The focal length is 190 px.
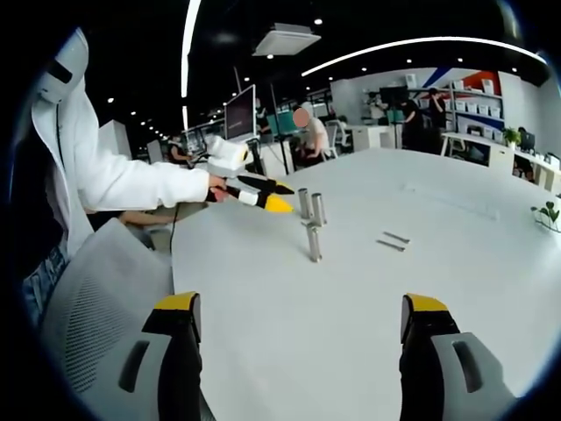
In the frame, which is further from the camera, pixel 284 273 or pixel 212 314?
pixel 284 273

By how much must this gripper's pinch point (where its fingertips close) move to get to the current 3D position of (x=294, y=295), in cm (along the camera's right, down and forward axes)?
(0.0, 4.3, 10.3)

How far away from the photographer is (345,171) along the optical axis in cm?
66.4

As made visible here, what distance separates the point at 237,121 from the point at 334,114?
5.16 m

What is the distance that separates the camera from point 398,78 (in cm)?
338.6

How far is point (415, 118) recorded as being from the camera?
2802mm

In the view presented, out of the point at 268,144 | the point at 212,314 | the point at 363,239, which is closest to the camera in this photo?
the point at 212,314

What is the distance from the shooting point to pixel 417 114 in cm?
275.4

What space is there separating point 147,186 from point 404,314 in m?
0.39

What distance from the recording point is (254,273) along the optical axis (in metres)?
0.28

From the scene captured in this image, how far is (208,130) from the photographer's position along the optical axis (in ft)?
14.04

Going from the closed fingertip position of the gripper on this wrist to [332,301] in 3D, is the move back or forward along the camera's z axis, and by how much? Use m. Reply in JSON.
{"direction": "forward", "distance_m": 0.082}

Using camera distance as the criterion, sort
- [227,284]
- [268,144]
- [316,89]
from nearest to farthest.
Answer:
[227,284] → [268,144] → [316,89]

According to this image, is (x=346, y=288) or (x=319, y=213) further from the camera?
(x=319, y=213)

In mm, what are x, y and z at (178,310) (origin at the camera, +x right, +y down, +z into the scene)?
(-61, 52, 77)

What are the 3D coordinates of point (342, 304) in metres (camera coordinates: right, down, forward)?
(0.061, 0.107, 0.199)

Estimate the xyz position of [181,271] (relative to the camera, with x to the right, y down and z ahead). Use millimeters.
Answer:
(-216, 111, 307)

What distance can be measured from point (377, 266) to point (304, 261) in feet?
0.36

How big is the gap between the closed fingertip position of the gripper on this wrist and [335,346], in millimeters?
88

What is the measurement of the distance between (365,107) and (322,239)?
210.82 inches

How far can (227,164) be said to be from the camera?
318mm

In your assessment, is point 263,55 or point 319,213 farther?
point 263,55

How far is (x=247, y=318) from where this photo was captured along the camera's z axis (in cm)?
20.3

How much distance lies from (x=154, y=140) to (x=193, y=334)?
562.4 cm

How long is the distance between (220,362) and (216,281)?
142mm

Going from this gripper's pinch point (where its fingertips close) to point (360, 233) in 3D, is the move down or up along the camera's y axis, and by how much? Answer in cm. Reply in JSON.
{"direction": "up", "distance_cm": 2.8}

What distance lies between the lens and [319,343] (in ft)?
0.52
